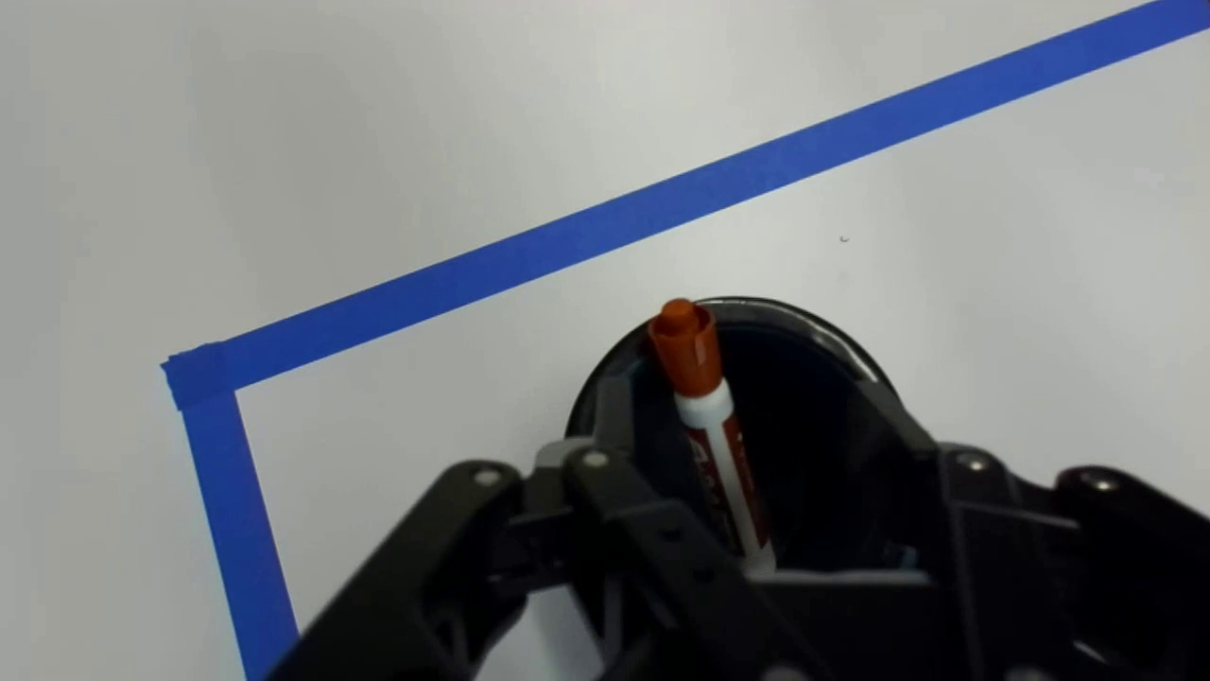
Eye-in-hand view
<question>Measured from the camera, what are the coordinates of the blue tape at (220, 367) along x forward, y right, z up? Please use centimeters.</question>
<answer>(30.3, -16.9, -1.1)</answer>
